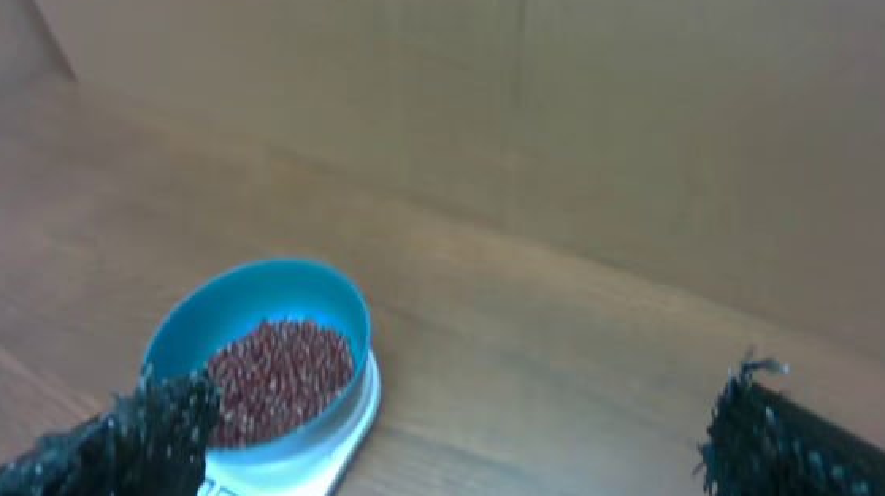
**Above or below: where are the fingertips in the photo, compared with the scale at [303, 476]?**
Above

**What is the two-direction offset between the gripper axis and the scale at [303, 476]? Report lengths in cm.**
Left by 13.0 cm and down by 27.7 cm

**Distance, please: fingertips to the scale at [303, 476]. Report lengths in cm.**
36.7 cm

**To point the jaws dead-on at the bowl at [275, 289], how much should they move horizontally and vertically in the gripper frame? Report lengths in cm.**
Left by 17.7 cm and down by 18.1 cm

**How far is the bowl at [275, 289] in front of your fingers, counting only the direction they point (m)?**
0.317 m

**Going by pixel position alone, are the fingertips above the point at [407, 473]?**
Yes

